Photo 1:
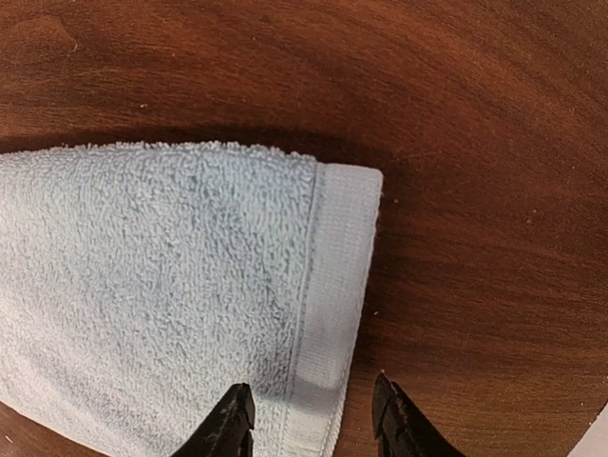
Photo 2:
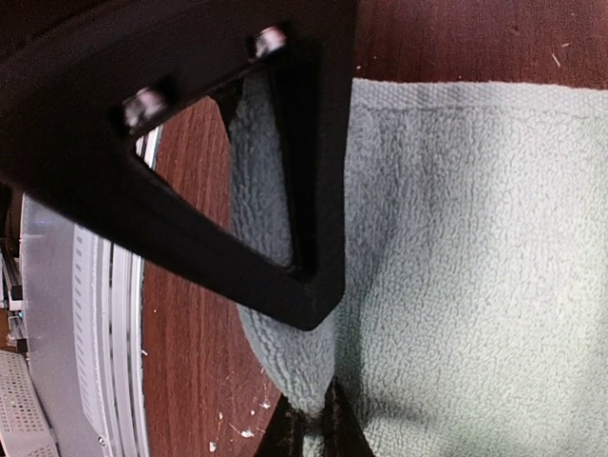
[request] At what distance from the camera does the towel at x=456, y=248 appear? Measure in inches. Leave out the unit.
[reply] 3.0
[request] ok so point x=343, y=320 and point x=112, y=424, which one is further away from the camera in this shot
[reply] point x=112, y=424
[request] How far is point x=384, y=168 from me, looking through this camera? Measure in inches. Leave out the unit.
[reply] 3.4
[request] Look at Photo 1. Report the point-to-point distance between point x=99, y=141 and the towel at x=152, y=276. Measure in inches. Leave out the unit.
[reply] 2.0
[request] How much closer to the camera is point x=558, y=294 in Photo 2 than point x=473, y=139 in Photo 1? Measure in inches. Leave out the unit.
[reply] 0.9
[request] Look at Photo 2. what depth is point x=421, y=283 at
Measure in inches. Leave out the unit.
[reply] 3.1
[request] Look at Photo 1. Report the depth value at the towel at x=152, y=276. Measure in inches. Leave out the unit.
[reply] 3.7
